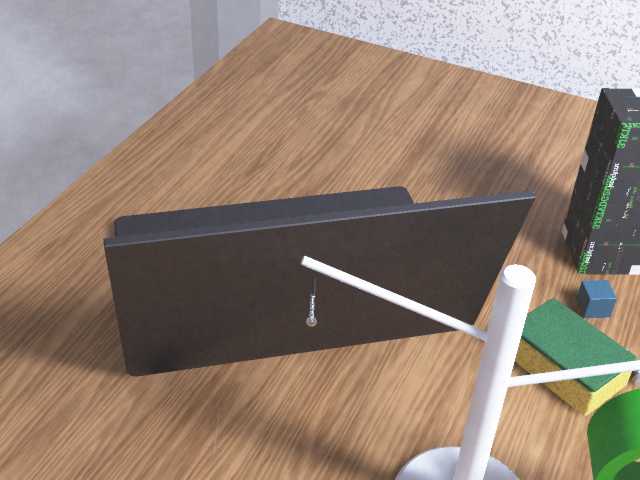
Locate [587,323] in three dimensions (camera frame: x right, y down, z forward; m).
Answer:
(0.257, 0.080, 0.852)

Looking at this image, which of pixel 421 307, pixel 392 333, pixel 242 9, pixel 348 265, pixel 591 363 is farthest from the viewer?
pixel 242 9

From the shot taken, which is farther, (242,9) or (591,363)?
(242,9)

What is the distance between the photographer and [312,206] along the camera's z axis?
1.019 metres

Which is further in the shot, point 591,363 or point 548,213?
point 548,213

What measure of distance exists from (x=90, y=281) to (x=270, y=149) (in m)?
0.309

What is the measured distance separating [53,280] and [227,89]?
424mm

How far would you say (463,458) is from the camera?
676 millimetres

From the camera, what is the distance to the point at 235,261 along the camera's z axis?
703 mm

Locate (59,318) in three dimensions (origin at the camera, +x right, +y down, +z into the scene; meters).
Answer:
(-0.259, 0.078, 0.884)

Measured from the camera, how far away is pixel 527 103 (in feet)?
4.052

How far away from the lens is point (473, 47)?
1.339 meters

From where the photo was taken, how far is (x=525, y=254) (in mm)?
987

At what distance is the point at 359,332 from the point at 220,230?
0.235m

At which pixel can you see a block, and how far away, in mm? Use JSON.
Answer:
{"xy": [596, 299], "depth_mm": 896}

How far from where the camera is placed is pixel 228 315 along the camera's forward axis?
77.1 cm

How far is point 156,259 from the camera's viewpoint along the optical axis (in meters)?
0.677

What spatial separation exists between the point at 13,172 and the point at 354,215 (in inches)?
66.45
